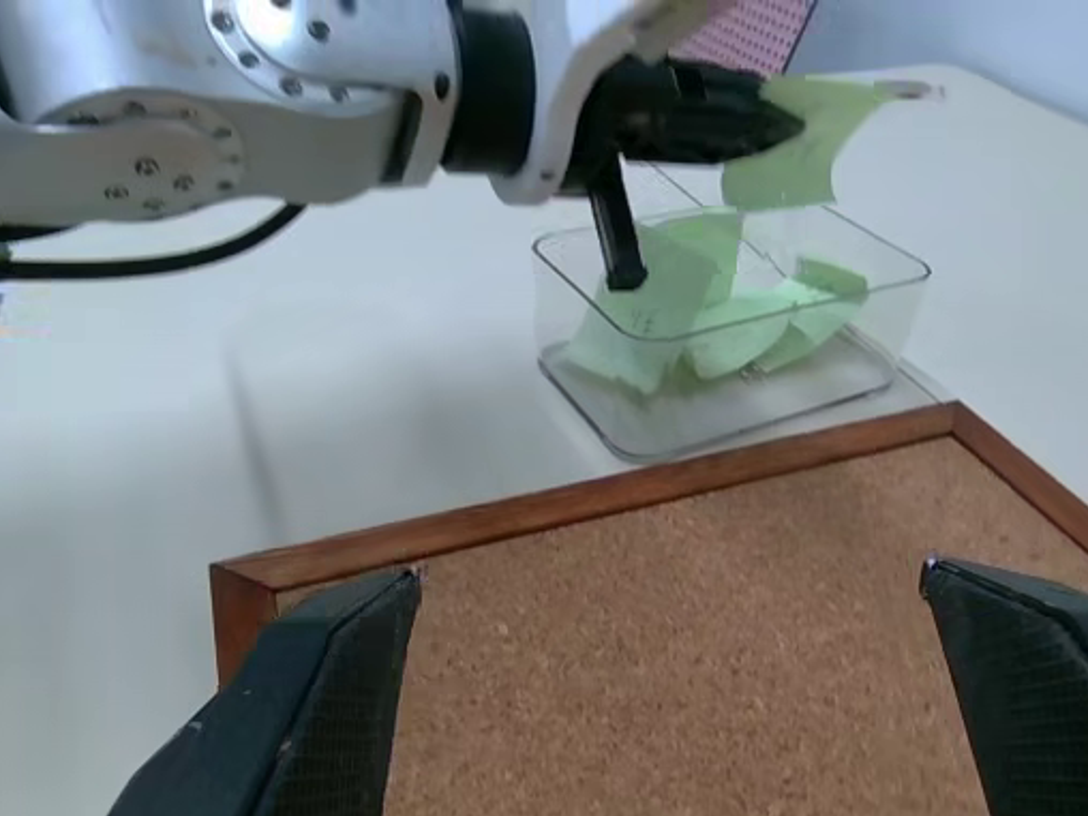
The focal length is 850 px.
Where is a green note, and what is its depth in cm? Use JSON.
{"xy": [814, 133], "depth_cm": 32.0}
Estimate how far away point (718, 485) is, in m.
0.303
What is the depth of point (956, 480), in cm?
31.1
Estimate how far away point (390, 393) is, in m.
0.366
